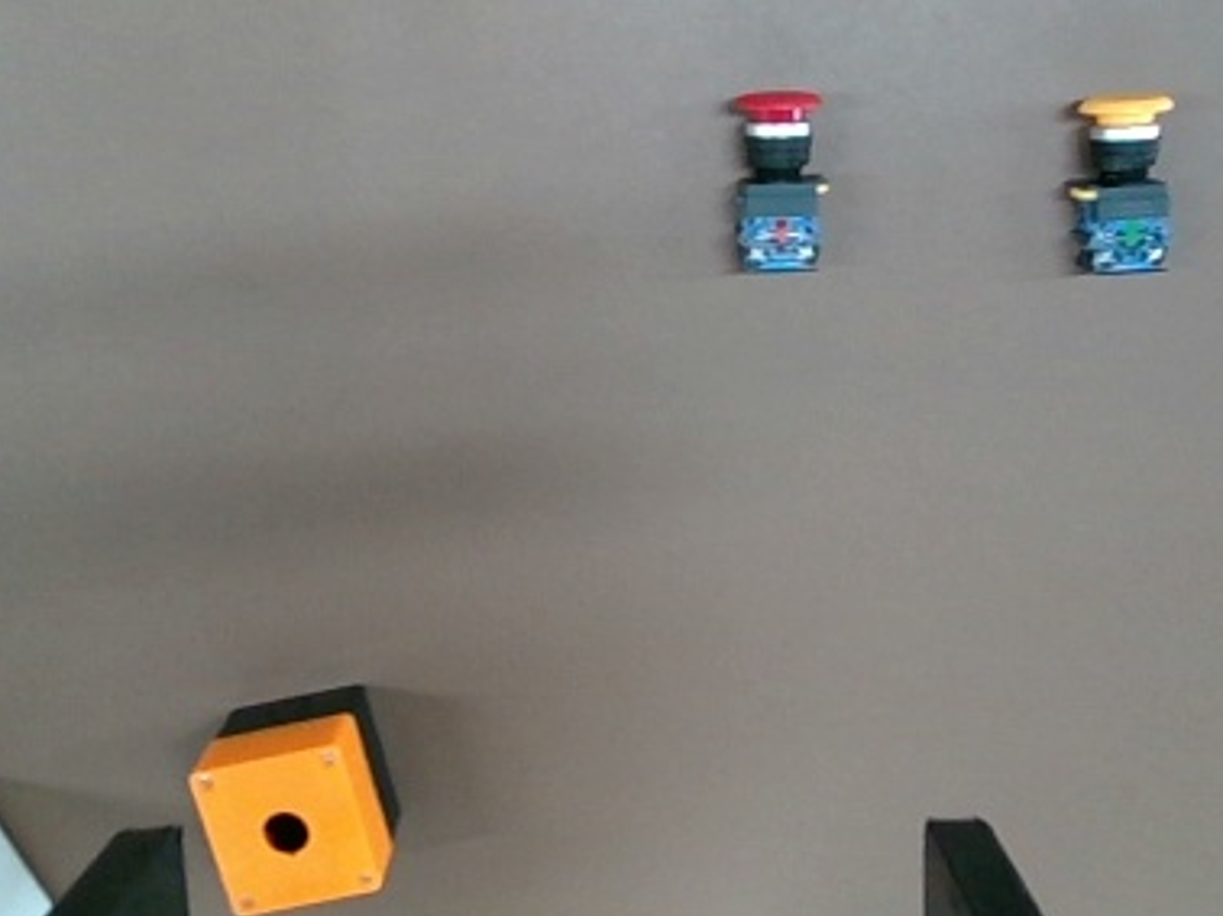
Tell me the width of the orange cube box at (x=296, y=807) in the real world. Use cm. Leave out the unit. 8.4
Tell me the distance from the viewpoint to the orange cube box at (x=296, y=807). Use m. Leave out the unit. 0.574
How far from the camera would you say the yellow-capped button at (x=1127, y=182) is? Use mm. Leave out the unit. 548
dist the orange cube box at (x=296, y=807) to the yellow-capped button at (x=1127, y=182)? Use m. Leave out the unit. 0.468
